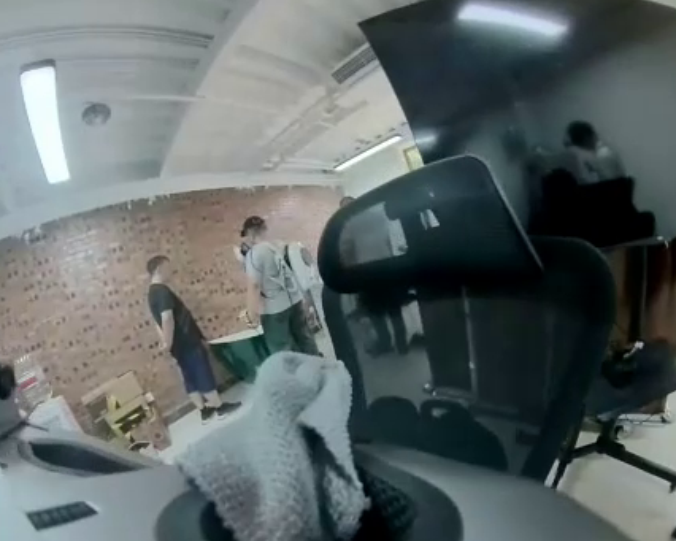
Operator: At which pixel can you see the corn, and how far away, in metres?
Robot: No corn in view, so I can't say.
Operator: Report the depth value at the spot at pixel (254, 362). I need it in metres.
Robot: Depth: 2.374 metres.
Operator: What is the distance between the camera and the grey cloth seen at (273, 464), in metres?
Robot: Approximately 0.063 metres.
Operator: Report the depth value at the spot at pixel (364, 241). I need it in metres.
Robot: I'd say 0.416 metres.
